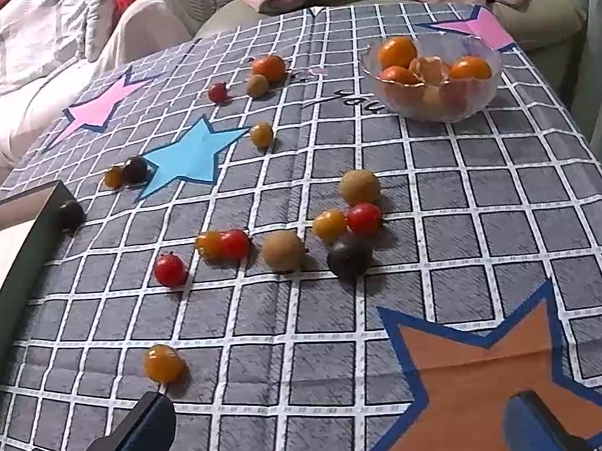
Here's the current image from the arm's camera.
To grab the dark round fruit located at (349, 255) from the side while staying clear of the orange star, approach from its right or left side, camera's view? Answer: left
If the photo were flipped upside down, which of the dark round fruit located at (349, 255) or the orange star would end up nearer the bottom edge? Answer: the dark round fruit
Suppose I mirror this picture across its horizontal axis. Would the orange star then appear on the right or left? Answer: right
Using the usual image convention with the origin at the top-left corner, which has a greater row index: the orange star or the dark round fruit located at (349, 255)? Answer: the orange star
